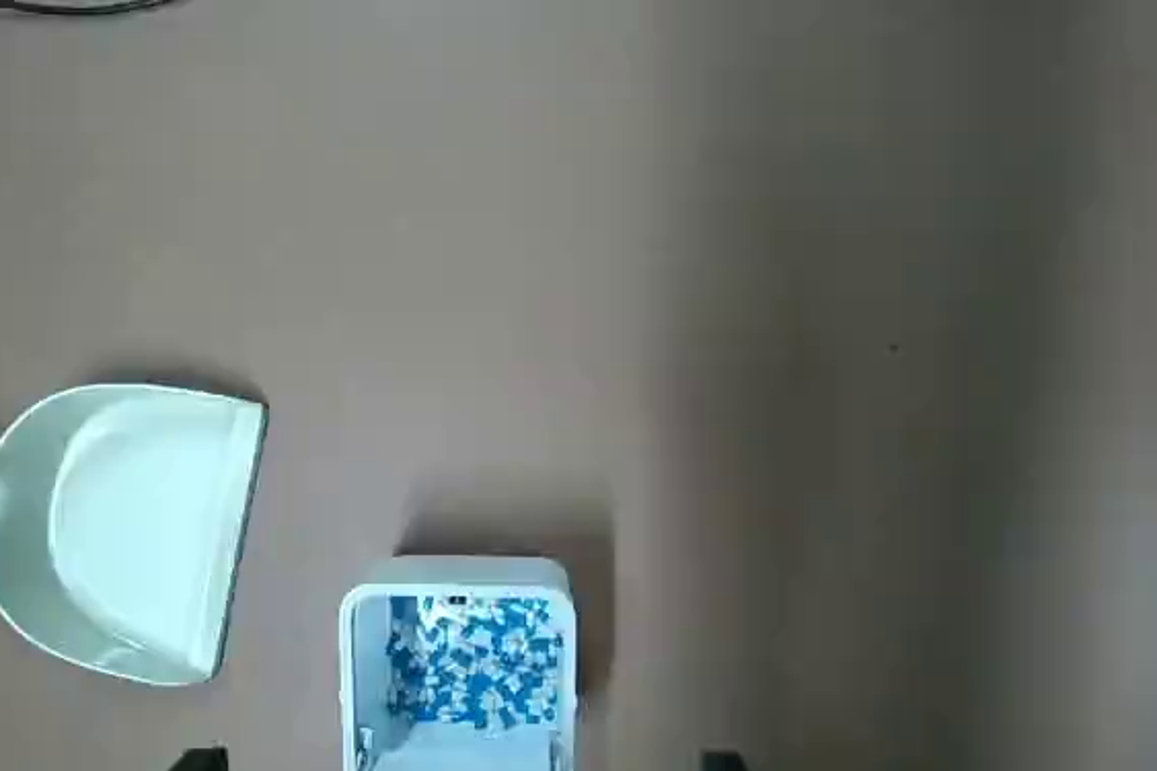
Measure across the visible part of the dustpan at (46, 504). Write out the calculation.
Actual size ≈ 19.3 cm
Edge pixels: (22, 634), (67, 392)
Apparent size = √((67 - 22)² + (634 - 392)²) = 246 px
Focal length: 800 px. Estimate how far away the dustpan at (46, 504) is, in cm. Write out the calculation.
Depth = focal length × actual size / apparent size = 800 × 19.3 / 246 = 62.8 cm
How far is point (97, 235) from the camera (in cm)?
60.0
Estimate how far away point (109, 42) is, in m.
0.579
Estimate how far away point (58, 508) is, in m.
0.632
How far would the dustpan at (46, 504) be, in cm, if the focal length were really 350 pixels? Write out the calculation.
Depth = focal length × actual size / apparent size = 350 × 19.3 / 246 = 27.5 cm
